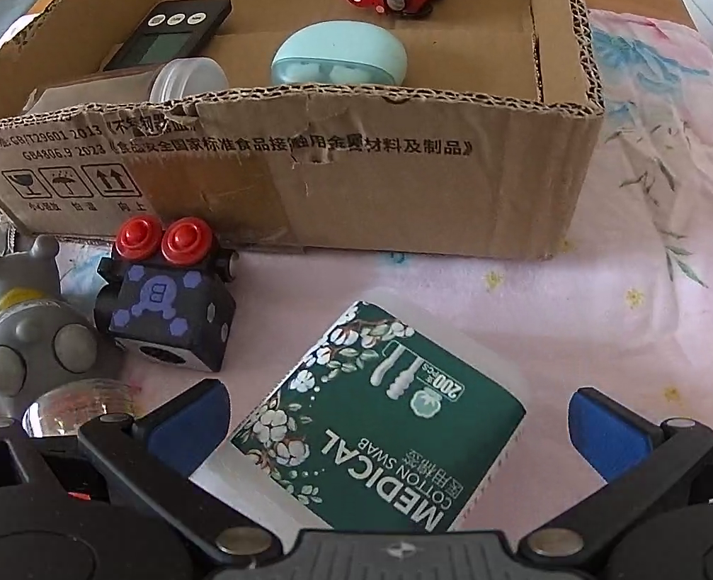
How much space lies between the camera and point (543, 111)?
0.125 m

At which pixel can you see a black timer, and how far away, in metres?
(172, 31), 0.251 metres

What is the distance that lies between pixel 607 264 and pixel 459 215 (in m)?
0.067

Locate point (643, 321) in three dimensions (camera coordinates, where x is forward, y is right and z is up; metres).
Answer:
(0.173, 0.104, -0.013)

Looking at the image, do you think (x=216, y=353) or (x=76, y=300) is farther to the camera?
(x=76, y=300)

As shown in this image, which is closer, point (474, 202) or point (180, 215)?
point (474, 202)

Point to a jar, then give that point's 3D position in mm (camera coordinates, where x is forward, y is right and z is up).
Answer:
(165, 80), at (172, -70, 74)

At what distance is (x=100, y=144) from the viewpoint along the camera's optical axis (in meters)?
0.160

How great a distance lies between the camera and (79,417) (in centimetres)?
13.6

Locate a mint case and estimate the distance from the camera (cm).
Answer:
(340,60), 20.5 cm

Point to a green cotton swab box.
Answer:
(376, 418)

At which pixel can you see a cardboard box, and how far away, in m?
(420,176), 0.155 m

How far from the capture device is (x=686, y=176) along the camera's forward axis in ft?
0.650

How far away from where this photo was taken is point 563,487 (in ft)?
0.495

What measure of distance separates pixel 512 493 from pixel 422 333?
0.066m

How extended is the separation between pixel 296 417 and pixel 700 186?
0.640 ft

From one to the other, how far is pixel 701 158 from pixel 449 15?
5.98 inches

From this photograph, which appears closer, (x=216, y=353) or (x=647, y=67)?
(x=216, y=353)

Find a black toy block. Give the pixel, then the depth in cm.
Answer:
(165, 304), 17.0 cm

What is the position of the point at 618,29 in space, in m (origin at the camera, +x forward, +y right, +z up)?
(0.259, 0.155, 0.155)

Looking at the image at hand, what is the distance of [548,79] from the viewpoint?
0.197 m

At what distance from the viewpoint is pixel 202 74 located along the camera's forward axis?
0.179 metres

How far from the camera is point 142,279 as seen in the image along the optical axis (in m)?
0.175
